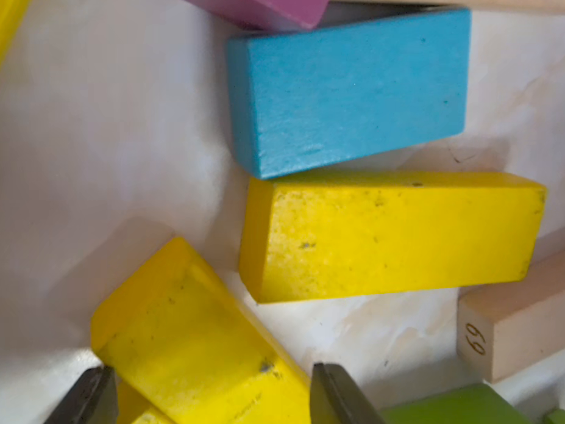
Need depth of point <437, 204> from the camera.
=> 0.122 m.
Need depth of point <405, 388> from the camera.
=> 0.167 m.
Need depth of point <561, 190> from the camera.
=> 0.170 m.
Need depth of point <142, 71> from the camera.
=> 0.087 m.
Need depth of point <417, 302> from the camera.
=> 0.155 m.
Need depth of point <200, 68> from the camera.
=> 0.094 m.
